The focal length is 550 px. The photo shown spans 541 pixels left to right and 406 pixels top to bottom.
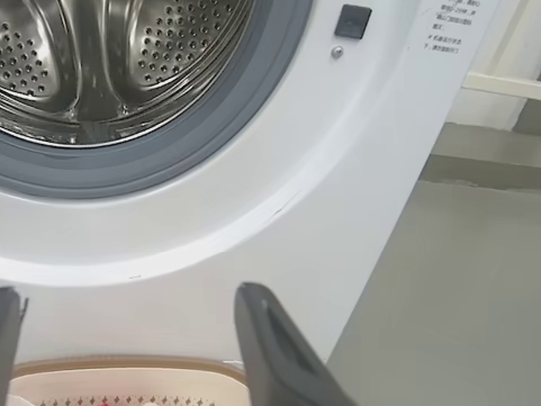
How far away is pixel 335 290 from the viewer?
505 mm

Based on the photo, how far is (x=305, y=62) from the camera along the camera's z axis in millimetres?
435

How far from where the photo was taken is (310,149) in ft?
1.524

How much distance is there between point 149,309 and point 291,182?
0.557ft

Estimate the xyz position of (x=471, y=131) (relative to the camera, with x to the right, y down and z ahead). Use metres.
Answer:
(0.543, -0.194, 1.713)

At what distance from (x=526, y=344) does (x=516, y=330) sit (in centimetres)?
4.1

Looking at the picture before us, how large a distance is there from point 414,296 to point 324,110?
2.330 ft

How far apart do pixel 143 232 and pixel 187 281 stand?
6.0cm

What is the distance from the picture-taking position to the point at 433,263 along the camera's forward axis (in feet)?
3.963

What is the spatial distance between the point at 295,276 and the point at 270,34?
0.667 ft

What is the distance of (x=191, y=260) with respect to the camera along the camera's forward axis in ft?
1.570

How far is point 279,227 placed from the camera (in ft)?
1.582

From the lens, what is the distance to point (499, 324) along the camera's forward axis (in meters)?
1.097

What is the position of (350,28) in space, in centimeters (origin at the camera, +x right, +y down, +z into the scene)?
(5.5, -12.4, 42.9)

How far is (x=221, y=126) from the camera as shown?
44.3 cm

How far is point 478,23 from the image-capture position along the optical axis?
0.419 meters

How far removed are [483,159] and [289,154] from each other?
1.266 meters

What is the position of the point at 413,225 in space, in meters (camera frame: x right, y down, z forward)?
(0.309, 0.054, 1.330)
